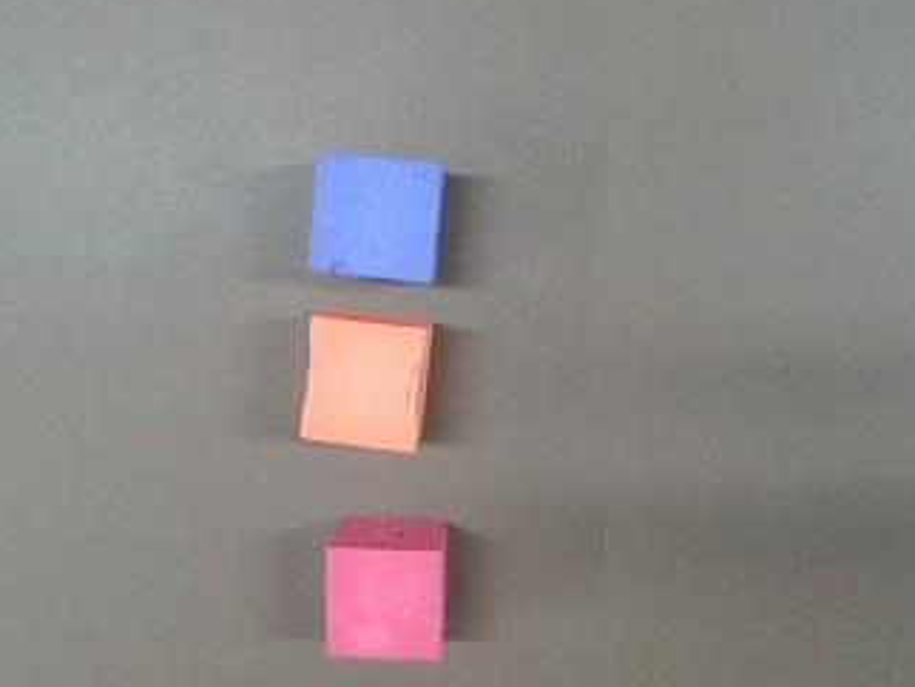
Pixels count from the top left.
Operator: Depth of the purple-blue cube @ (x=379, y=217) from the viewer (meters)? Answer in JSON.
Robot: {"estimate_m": 0.541}
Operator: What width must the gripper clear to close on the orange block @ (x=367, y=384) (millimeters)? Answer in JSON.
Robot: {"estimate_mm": 62}
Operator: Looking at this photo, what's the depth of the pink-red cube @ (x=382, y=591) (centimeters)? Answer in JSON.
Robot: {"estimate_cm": 56.5}
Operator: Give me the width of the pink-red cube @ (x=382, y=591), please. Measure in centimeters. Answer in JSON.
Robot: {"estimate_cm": 6.3}
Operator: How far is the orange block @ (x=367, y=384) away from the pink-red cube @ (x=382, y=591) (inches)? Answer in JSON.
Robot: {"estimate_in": 4.2}
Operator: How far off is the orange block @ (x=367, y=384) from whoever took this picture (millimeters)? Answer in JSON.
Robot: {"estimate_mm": 549}
